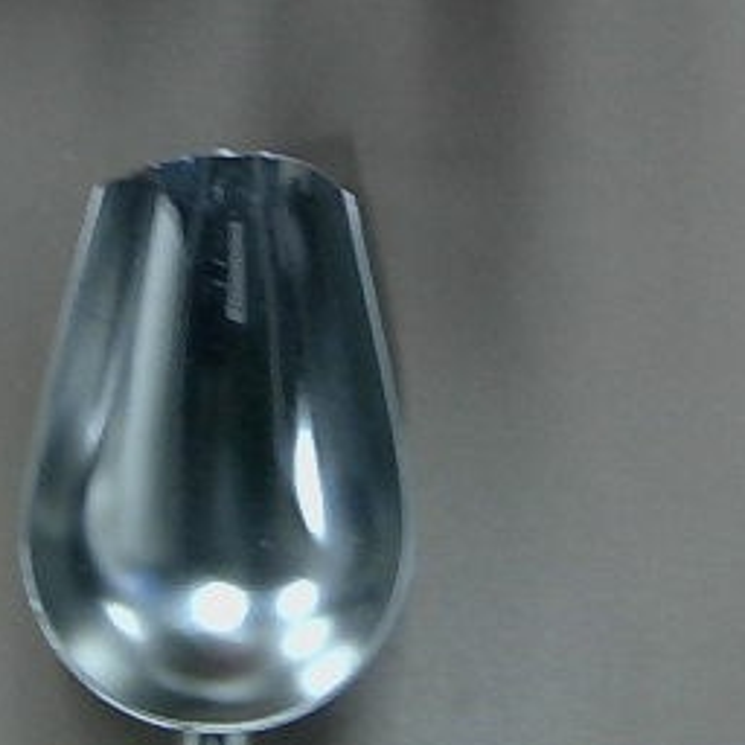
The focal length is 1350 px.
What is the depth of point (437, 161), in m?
0.35
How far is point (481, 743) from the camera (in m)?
0.34
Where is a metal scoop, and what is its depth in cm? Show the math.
Location: (216, 516)
Opposite edges: (24, 518), (405, 518)
Span in the image = 405 - 24 = 381 px
Real span ~ 9.5 cm
Depth = focal length * real span / span in the image = 1350 * 9.5 / 381 = 33.7 cm
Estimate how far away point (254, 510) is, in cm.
32.0
